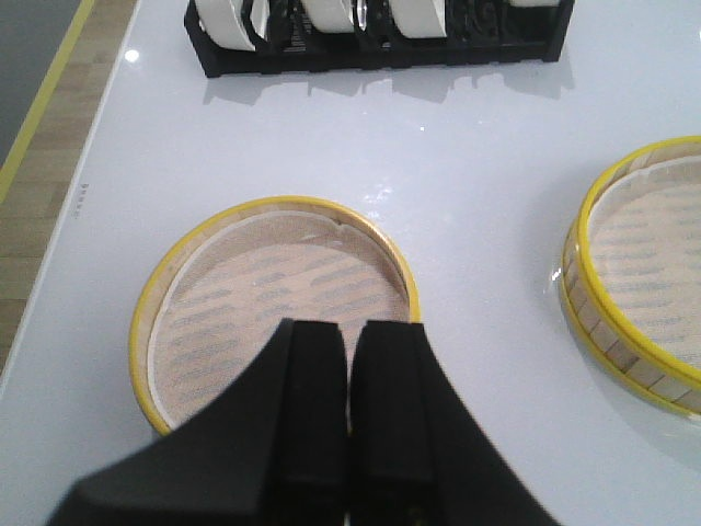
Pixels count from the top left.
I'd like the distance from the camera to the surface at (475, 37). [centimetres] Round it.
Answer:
59 cm
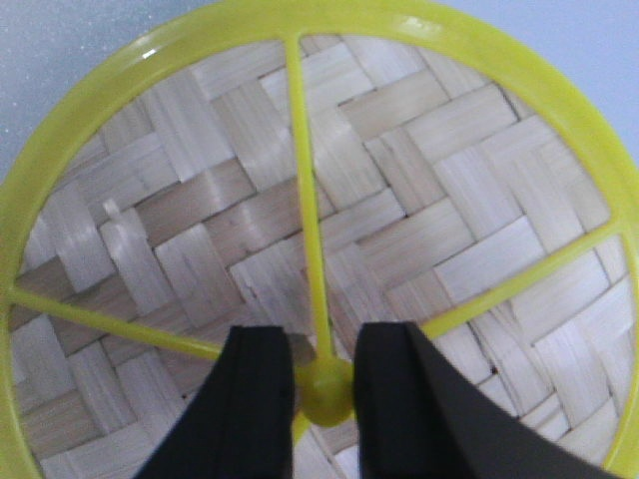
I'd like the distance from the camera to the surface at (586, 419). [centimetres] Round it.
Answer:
15 cm
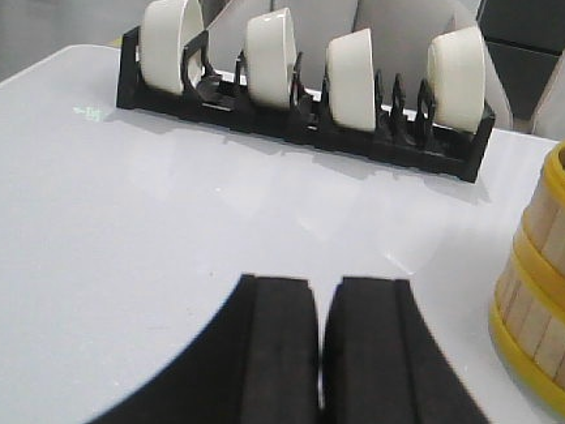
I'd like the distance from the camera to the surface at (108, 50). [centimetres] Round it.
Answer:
88 cm
